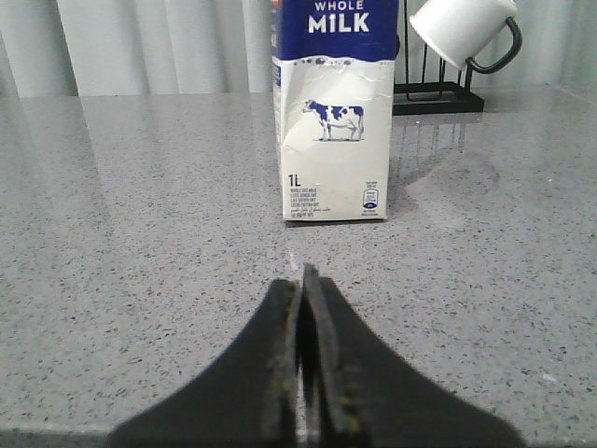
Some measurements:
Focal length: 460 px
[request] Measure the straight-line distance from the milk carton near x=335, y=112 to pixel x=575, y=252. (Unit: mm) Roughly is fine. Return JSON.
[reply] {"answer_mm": 169}
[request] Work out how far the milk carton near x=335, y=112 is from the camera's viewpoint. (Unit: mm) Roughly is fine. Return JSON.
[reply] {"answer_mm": 288}
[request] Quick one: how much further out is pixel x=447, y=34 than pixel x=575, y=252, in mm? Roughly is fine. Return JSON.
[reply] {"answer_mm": 234}
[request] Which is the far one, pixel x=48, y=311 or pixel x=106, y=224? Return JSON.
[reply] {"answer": "pixel x=106, y=224"}
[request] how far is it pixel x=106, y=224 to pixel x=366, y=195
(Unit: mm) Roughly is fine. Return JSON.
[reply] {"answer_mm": 189}
